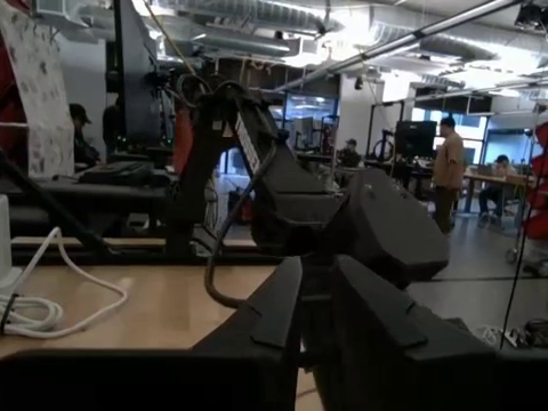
* **dist the point at (103, 186) to the point at (262, 40) (centimeters):** 495.1
* **the point at (208, 24) camera depth (centimeters):** 515.2
* **larger camera distance the point at (193, 30) or the point at (103, 186):** point at (193, 30)
* **the point at (388, 190) distance from the point at (208, 24) (centimeters):** 561.2
* **the point at (193, 30) to the point at (298, 187) dist (centimeters):** 552.8
* **the point at (262, 40) distance to camera (centimeters):** 533.3
